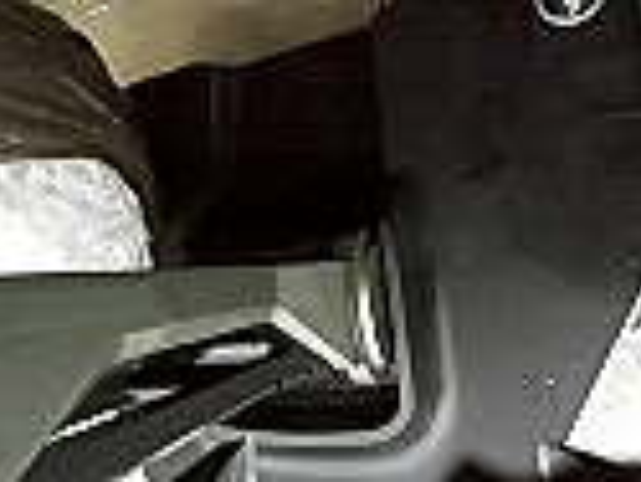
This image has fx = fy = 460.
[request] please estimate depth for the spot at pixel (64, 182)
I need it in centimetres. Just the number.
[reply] 30.6
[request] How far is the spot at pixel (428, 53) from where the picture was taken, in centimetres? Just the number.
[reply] 46.2
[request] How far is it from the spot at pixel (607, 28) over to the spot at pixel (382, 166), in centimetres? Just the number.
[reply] 23.4
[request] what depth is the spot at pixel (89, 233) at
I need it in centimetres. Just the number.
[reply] 30.2
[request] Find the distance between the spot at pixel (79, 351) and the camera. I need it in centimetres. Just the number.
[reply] 16.4
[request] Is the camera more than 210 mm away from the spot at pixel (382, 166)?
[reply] yes
